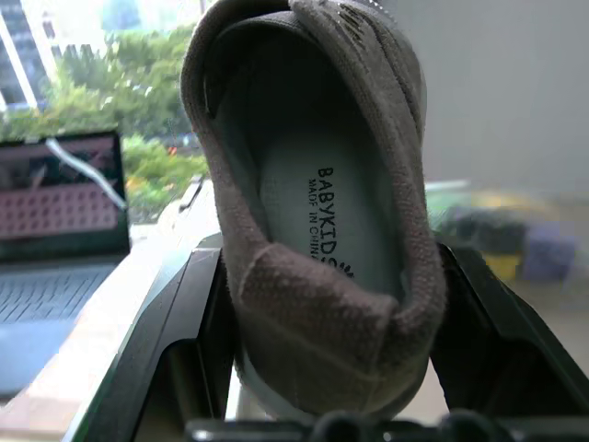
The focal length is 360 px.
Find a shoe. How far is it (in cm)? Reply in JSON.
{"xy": [338, 331], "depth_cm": 5.6}
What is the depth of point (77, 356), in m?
0.282
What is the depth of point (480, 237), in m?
0.376
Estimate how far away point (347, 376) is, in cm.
6.0
